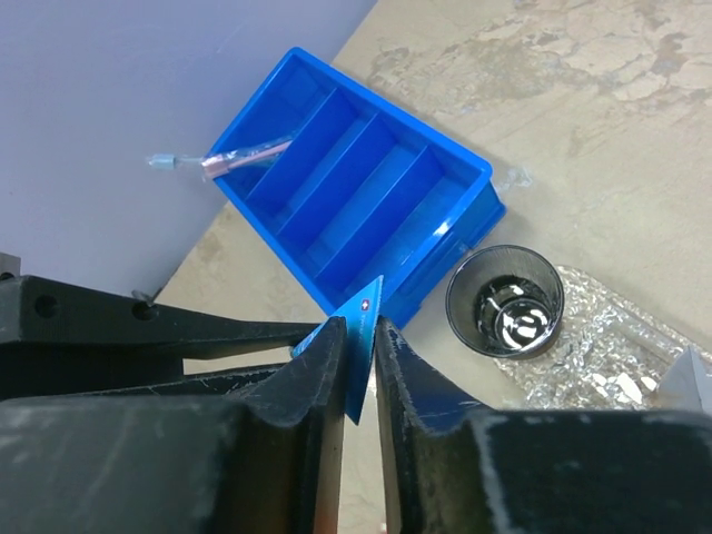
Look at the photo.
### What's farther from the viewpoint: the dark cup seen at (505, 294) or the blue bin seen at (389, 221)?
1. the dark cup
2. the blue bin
2

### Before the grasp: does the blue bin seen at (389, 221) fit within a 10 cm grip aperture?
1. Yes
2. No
2

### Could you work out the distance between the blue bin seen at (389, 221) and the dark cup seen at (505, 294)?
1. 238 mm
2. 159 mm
2

